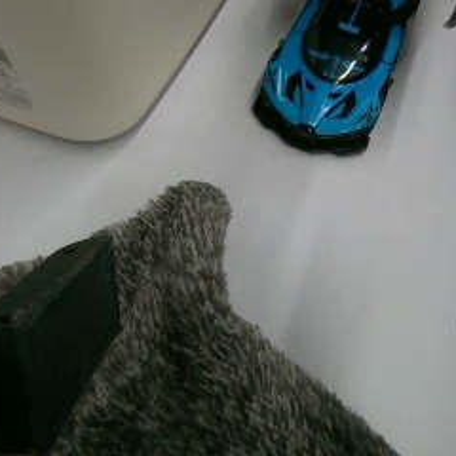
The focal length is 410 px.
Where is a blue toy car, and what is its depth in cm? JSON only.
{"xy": [327, 80], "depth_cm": 22.1}
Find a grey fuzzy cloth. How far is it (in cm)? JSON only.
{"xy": [198, 392], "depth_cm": 10.0}
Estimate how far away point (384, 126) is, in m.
0.241
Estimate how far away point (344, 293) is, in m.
0.191
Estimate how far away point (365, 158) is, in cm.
22.9
